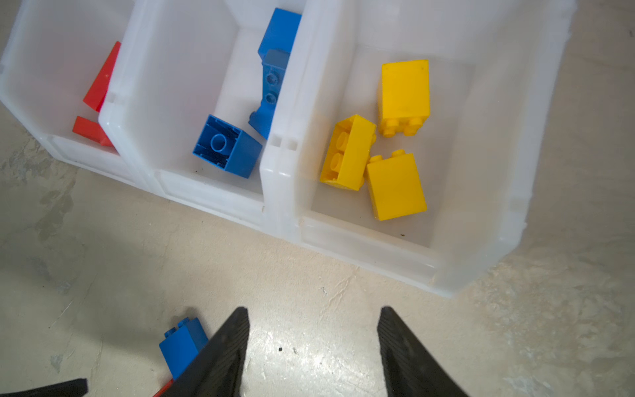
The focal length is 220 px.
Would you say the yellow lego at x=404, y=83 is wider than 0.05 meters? no
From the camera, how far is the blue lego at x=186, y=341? From the viewpoint of this photo, the blue lego at x=186, y=341 is 0.197 meters away.
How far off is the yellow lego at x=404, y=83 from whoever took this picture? The z-distance from the camera to the yellow lego at x=404, y=83 is 0.161 meters.
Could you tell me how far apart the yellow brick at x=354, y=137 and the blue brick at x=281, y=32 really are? The Euclidean distance from the yellow brick at x=354, y=137 to the blue brick at x=281, y=32 measures 0.106 meters.
